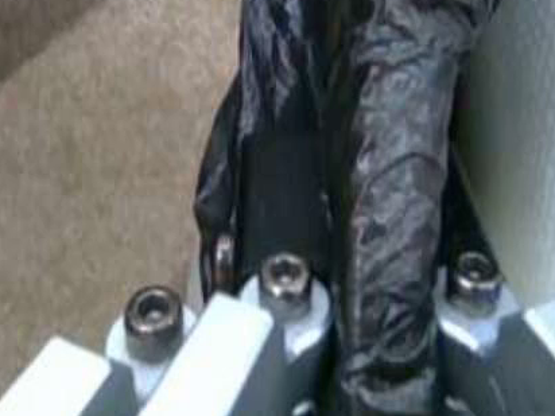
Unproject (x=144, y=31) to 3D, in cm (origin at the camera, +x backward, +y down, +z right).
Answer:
(-48.8, -10.0, -10.0)

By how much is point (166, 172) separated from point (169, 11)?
0.104 meters

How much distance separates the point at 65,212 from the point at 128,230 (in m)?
0.041

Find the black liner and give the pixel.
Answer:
(384,81)

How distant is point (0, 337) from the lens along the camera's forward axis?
39.7 cm

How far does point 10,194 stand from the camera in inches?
16.71

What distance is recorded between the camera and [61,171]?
438 mm

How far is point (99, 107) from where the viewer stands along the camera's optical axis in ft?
1.508

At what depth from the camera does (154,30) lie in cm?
49.0

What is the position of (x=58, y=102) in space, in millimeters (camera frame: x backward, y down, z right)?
(-453, -55, -152)

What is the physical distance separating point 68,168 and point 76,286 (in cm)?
6.2

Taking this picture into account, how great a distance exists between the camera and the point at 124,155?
453 mm

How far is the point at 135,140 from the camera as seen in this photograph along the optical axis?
0.458 m

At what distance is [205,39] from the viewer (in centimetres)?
49.8

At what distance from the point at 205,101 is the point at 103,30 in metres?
0.086
